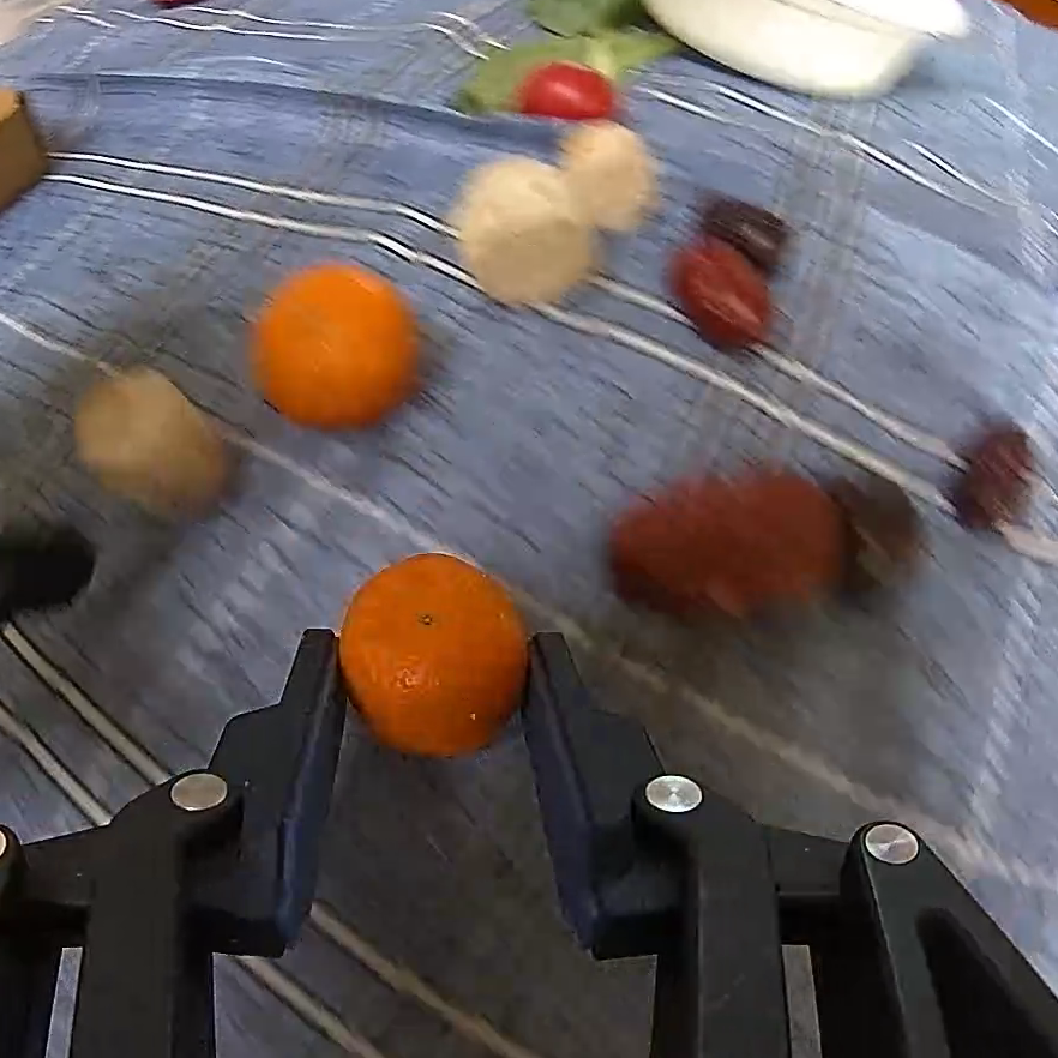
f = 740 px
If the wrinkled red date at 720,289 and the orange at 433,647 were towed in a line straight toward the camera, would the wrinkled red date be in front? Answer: No.
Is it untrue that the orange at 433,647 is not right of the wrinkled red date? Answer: No.
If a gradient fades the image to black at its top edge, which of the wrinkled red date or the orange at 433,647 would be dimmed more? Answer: The wrinkled red date.
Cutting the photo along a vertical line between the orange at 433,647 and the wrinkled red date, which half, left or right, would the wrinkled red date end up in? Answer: Right.
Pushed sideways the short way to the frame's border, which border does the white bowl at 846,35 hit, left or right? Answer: Right.
